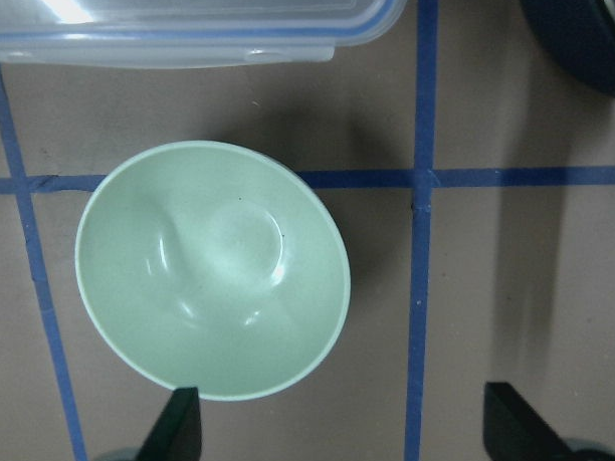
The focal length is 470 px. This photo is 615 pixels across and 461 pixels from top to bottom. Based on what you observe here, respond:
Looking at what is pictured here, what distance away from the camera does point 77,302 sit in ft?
0.99

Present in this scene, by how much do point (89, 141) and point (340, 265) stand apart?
6.44 inches

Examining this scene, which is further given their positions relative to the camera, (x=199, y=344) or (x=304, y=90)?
(x=199, y=344)

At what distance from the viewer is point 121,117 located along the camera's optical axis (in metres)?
0.26

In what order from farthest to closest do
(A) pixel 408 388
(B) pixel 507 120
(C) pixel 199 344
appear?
(A) pixel 408 388
(C) pixel 199 344
(B) pixel 507 120

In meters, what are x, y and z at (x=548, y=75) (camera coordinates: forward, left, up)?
(0.230, -0.119, 0.076)

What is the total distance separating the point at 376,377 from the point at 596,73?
20.1 centimetres

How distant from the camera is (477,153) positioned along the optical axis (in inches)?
9.64

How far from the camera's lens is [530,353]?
27.6cm

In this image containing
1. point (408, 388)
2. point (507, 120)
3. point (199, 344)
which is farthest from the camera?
point (408, 388)

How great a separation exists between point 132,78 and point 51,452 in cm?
27.9

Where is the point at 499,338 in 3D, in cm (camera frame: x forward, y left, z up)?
(27.6, -11.3, -6.4)

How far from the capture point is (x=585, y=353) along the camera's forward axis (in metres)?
0.27

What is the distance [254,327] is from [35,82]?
18.6 centimetres

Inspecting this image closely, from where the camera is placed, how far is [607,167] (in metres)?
0.24

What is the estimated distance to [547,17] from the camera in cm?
19.7

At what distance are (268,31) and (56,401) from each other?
0.980 feet

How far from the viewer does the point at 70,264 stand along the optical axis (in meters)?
0.29

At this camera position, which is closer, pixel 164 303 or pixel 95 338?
pixel 164 303

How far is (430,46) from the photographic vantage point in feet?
0.76

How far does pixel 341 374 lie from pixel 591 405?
0.15 meters

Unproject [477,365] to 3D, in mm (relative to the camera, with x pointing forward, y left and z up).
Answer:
(283, -103, -81)
